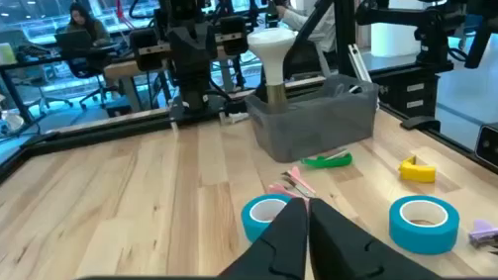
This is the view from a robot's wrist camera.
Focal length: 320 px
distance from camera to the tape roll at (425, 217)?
Approx. 0.312 metres.
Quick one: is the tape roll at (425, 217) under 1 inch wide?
No.
